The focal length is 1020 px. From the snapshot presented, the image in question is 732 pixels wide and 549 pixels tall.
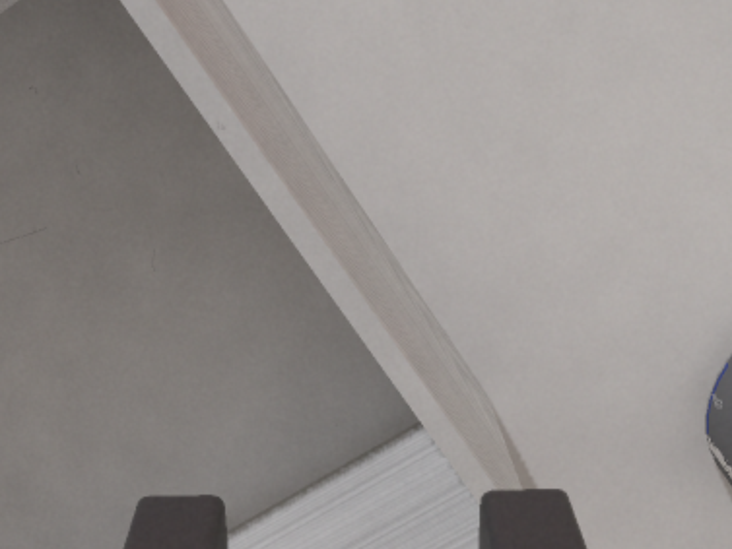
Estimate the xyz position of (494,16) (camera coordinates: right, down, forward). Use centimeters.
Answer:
(3.0, -6.1, 24.3)

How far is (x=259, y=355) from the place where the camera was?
26.9cm

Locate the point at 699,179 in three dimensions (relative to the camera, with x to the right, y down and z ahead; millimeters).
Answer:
(85, -24, 262)

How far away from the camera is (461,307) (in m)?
0.271

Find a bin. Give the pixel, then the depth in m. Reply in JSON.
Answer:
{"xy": [65, 373], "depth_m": 0.267}

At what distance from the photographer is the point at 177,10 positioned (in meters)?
0.176

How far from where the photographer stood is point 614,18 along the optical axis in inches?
9.67

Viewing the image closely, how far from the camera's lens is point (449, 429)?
197 mm

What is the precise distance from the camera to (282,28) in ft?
0.789

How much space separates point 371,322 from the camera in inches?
7.37

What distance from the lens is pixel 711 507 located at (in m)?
0.301

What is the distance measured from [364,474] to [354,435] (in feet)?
0.039
